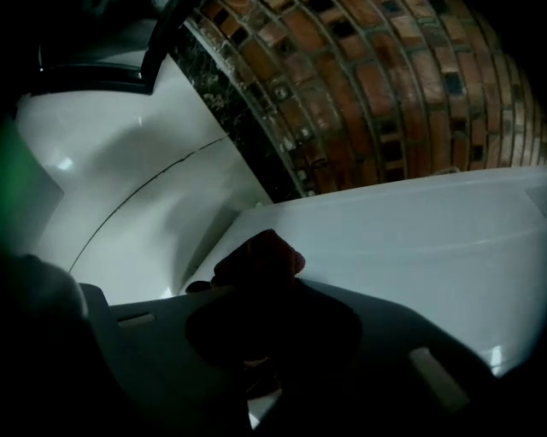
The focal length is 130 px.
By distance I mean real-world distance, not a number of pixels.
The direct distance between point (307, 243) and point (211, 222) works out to 9.5 inches.
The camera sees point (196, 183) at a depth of 10.7 inches.
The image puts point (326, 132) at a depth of 10.0 inches.
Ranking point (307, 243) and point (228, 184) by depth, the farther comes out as point (228, 184).
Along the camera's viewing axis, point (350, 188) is 12.6 inches out.
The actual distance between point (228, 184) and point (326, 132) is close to 11.0 inches.
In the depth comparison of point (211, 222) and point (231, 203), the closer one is point (211, 222).
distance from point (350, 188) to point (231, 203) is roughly 13.0 inches
